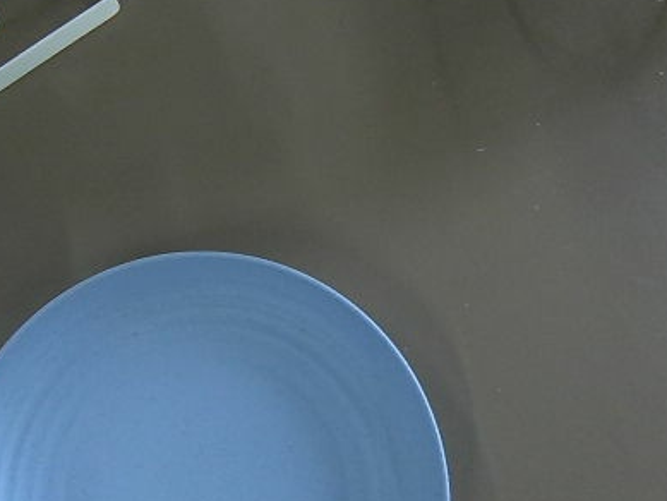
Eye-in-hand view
distance from camera to the periwinkle-blue plate at [196, 491]: 369 millimetres
the surface at [203, 54] depth estimate: 430 millimetres
Euclidean distance the surface at [266, 42] to the periwinkle-blue plate at [196, 491]: 233 millimetres
the surface at [410, 331] camera distance: 387 millimetres
